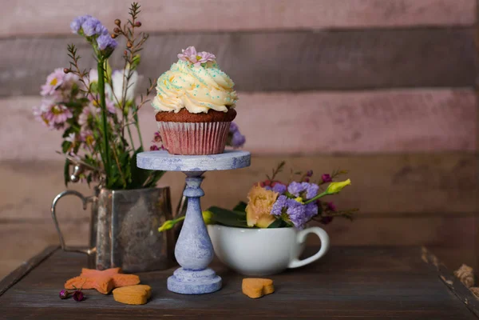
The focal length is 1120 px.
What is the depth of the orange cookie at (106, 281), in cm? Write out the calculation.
Edge pixels: (65, 282), (140, 282)
Actual size ≈ 7.0 cm
Apparent size = 140 - 65 = 75 px
Distance = focal length · actual size / apparent size = 1120 · 7.0 / 75 = 104.5 cm
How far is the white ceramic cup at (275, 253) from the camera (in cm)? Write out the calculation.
Edge pixels: (211, 244), (329, 246)
Actual size ≈ 11.3 cm
Apparent size = √((329 - 211)² + (246 - 244)²) = 118 px
Distance = focal length · actual size / apparent size = 1120 · 11.3 / 118 = 107.3 cm
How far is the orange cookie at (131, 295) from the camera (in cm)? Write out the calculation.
Edge pixels: (112, 294), (151, 294)
Actual size ≈ 3.5 cm
Apparent size = 151 - 112 = 39 px
Distance = focal length · actual size / apparent size = 1120 · 3.5 / 39 = 100.5 cm
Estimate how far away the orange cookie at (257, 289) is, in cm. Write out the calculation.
Edge pixels: (241, 288), (274, 288)
Actual size ≈ 3.0 cm
Apparent size = 274 - 241 = 33 px
Distance = focal length · actual size / apparent size = 1120 · 3.0 / 33 = 101.8 cm
